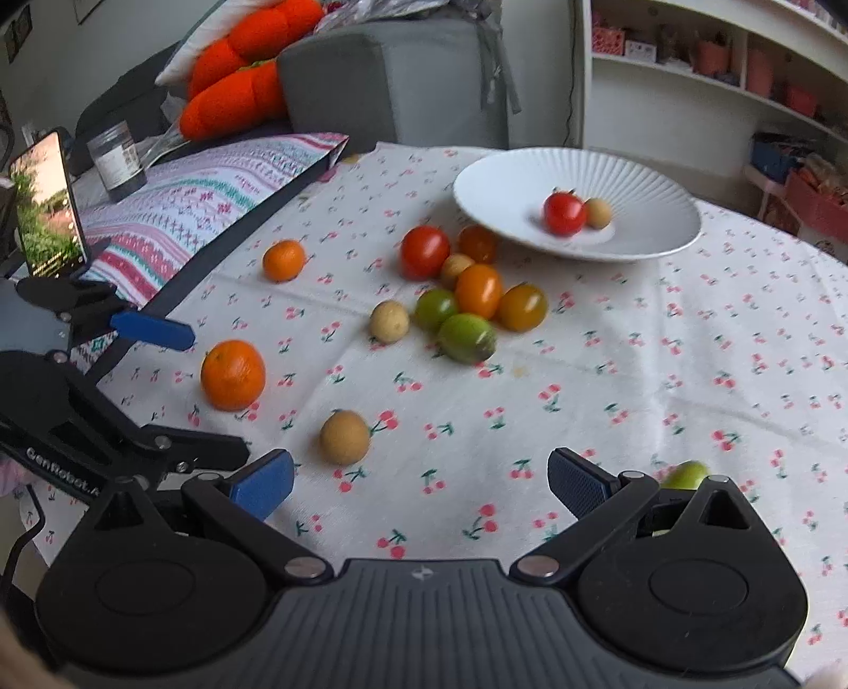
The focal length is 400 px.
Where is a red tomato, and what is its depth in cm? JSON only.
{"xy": [425, 247], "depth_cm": 27.4}
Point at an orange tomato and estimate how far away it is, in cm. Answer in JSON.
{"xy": [478, 290], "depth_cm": 24.2}
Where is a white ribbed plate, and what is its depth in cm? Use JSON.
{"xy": [504, 190], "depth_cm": 33.1}
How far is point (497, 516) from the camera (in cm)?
16.9
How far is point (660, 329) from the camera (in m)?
0.231
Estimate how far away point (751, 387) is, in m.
0.188
